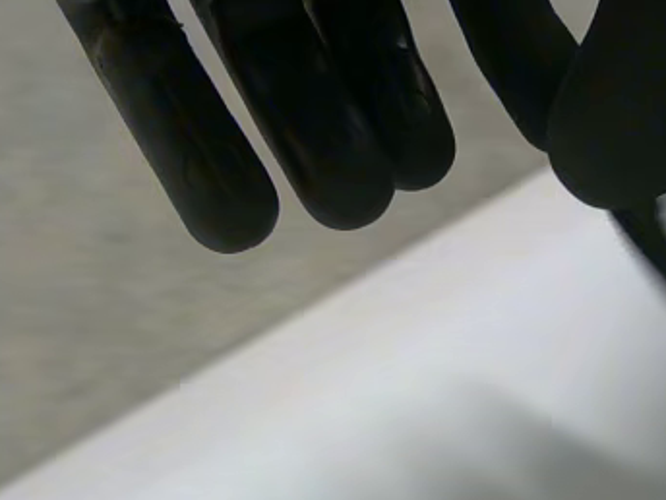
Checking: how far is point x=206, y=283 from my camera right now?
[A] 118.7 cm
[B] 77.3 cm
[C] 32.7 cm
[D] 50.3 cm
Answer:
[D]
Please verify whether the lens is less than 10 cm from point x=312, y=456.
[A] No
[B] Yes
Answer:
[A]
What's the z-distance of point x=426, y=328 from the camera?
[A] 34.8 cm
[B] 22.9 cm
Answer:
[A]
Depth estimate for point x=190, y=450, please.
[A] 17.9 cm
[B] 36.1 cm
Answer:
[B]
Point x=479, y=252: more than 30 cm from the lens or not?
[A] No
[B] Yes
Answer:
[B]
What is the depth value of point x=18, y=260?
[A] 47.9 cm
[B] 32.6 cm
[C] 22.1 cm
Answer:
[A]
